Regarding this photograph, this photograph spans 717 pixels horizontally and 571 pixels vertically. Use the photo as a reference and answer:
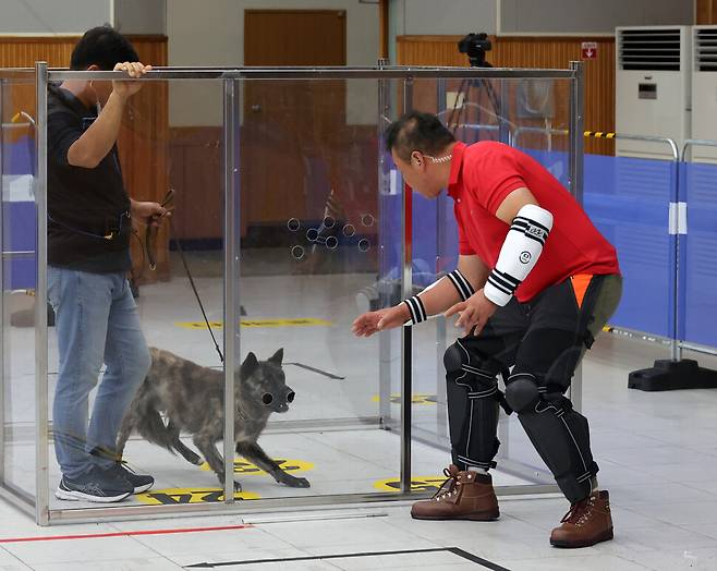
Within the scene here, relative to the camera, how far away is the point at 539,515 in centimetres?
873

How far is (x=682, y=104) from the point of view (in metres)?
18.2

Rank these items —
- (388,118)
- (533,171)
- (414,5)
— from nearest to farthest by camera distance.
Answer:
(533,171) → (388,118) → (414,5)

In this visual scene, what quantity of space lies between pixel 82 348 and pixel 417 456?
5.86 feet

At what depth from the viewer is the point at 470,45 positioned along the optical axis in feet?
49.2

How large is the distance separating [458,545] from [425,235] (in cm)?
201

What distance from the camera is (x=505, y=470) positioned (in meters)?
9.62

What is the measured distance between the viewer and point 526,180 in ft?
26.2

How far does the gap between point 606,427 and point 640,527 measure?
2.81 m

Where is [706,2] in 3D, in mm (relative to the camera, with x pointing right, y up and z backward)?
(2925, 2376, -19776)

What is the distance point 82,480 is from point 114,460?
17 centimetres

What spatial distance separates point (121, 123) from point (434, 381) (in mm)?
2364

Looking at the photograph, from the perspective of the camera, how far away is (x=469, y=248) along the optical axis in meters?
8.39

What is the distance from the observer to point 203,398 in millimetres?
8925

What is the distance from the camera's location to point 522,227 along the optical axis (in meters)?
7.56

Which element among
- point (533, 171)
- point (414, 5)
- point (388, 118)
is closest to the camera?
point (533, 171)

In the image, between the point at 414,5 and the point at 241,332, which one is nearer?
the point at 241,332

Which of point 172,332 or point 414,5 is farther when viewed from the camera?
point 414,5

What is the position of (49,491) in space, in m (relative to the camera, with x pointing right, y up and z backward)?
(-1.15, -0.77, -8.75)

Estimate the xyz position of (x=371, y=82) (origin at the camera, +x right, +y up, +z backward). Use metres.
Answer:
(0.05, 0.78, -9.08)

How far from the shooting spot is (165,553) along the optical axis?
25.9 ft

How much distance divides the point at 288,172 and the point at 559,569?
217 cm
